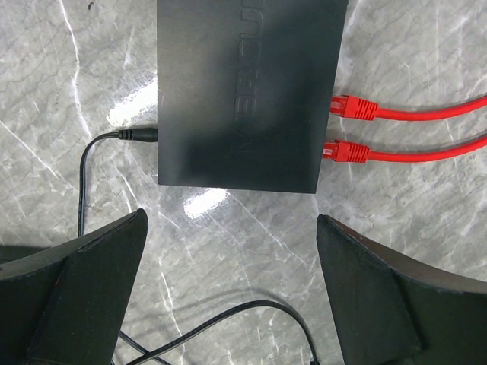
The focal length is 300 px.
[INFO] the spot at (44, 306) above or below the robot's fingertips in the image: below
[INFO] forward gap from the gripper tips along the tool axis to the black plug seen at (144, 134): 6cm
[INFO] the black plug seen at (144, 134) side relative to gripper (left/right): left
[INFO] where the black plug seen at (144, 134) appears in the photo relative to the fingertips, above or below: above
